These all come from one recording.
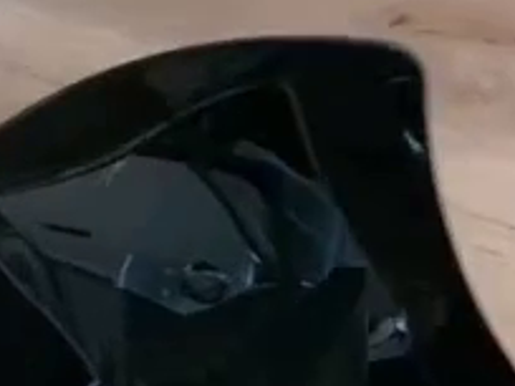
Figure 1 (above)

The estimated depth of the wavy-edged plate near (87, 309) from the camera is 123 millimetres.
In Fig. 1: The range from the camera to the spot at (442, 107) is 117 millimetres.
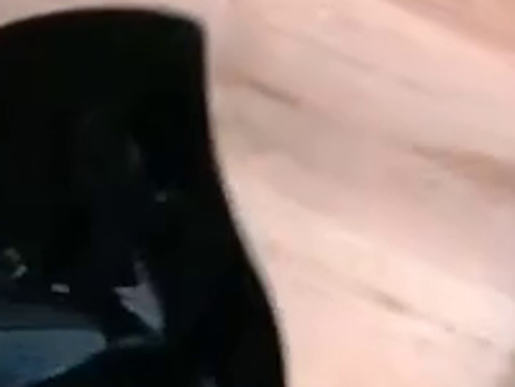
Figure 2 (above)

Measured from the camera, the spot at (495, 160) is 190 millimetres away.
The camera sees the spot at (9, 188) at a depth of 159 millimetres.
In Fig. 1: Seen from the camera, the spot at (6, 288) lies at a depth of 123 millimetres.
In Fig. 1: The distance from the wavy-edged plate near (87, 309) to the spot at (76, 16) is 41 millimetres.
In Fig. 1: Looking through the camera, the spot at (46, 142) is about 119 millimetres away.
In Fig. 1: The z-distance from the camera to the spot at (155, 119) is 114 millimetres.
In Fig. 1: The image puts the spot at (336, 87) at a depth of 113 millimetres.
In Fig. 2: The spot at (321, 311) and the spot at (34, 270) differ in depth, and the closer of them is the spot at (34, 270).
